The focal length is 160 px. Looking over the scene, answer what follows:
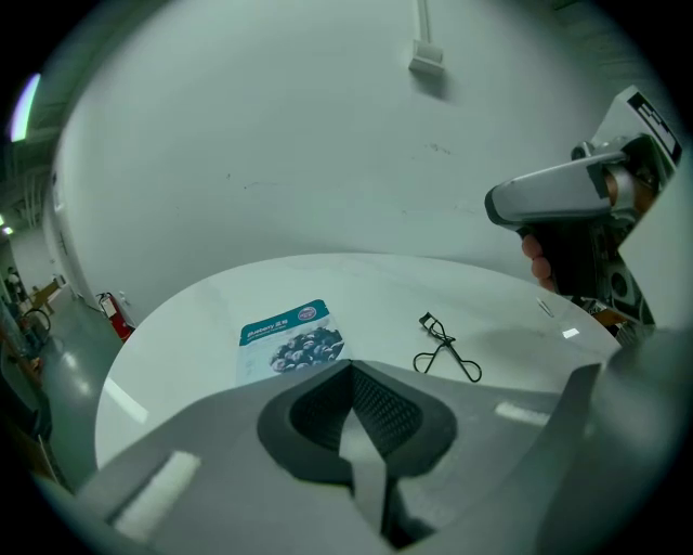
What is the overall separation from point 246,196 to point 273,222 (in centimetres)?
11.0

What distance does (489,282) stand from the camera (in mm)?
349

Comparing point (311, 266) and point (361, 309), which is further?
point (311, 266)

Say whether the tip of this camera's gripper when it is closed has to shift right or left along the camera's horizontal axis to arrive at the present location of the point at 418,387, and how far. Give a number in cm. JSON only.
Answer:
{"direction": "right", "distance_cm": 2.6}

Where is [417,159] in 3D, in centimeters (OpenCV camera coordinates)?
(18.0, -31.3, 34.9)

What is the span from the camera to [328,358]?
162 mm

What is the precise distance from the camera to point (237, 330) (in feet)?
0.59

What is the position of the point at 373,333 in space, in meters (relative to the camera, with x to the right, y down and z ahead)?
(0.031, 0.067, 0.199)

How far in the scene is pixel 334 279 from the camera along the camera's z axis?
31.2 centimetres

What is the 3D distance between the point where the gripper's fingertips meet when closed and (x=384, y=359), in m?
0.07

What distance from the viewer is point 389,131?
317 mm

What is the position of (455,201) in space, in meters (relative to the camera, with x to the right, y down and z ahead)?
(0.312, -0.230, 0.398)

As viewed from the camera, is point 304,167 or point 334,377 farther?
point 304,167

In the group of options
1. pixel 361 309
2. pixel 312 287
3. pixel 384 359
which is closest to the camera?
pixel 384 359

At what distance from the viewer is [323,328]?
0.653 ft

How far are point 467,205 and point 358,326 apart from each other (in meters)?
0.49

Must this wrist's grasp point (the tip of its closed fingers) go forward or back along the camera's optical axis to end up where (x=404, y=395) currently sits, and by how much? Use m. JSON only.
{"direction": "back", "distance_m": 0.048}

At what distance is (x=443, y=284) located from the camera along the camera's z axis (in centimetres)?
32.0

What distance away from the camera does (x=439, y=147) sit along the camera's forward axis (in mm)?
329

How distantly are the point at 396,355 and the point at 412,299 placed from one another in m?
0.12

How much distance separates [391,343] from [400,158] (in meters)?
0.43

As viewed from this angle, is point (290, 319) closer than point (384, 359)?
No

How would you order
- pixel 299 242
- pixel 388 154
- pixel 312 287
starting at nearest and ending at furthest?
pixel 312 287, pixel 388 154, pixel 299 242

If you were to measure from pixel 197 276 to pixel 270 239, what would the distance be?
376 millimetres

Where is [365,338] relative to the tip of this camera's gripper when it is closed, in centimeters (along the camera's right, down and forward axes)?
(1.3, 1.8, 8.1)

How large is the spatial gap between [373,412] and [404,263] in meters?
0.36

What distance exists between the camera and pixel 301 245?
1.507 ft
